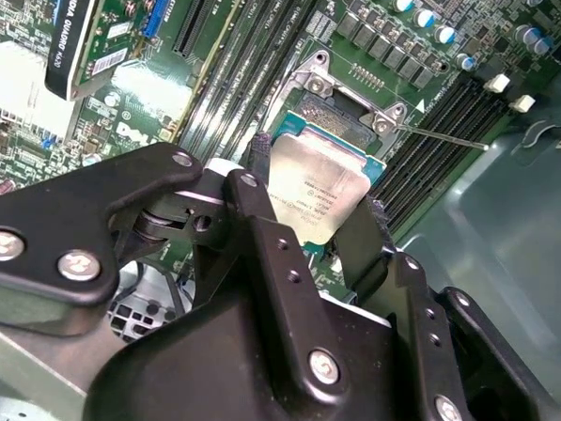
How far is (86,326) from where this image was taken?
61 millimetres

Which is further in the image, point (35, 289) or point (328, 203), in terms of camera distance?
point (328, 203)

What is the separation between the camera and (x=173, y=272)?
0.29 metres

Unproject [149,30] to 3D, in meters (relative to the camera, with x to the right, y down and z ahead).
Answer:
(-0.067, -0.093, 0.192)

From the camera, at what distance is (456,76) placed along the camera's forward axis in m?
0.21

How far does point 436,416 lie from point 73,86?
0.545ft

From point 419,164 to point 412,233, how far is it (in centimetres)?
5.2

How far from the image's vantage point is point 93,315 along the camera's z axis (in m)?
0.06

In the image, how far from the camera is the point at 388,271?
119mm

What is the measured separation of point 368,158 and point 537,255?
10.0 cm

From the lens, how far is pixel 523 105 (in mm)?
200

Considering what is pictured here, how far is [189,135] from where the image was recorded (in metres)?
0.23

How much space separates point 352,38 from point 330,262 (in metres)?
0.14

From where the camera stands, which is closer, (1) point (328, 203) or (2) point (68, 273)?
(2) point (68, 273)

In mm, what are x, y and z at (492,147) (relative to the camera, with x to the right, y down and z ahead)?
(133, -40, 231)

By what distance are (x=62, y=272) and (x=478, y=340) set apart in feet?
0.33

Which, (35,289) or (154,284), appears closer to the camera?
(35,289)

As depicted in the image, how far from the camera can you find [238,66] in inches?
8.15

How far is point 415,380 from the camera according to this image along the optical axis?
0.07m

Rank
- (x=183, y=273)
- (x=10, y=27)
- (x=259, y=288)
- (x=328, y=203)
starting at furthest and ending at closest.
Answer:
(x=183, y=273) → (x=10, y=27) → (x=328, y=203) → (x=259, y=288)

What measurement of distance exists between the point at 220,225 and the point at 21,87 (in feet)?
0.58

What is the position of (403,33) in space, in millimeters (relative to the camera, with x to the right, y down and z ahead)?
(66, -94, 198)

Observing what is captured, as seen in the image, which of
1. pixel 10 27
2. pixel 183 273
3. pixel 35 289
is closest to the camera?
pixel 35 289
